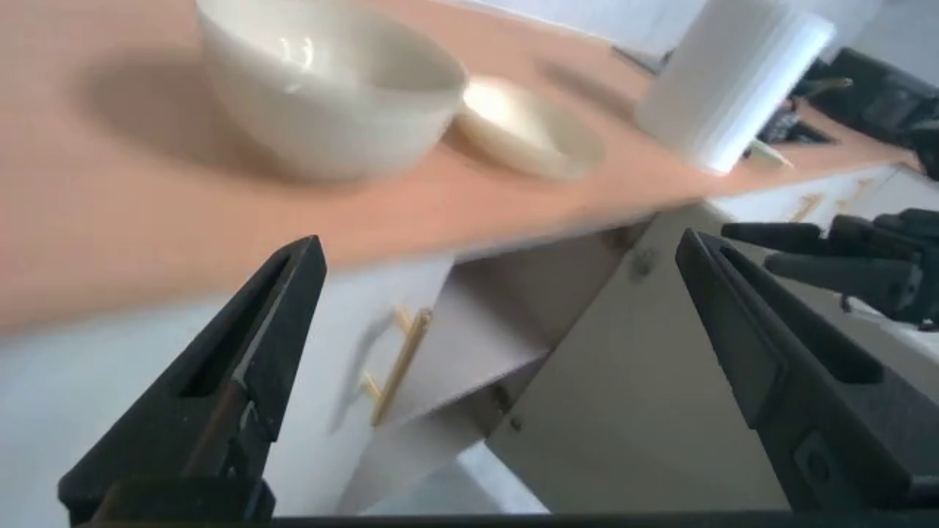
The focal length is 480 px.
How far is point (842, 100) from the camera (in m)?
1.46
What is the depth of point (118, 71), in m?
0.29
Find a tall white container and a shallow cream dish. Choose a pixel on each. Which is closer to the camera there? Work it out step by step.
Tall white container: at (734, 74), depth: about 51.0 cm
Shallow cream dish: at (530, 125), depth: about 45.3 cm
Compare the depths: 45.3 < 51.0
Closer to the camera: shallow cream dish
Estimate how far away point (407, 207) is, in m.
0.28
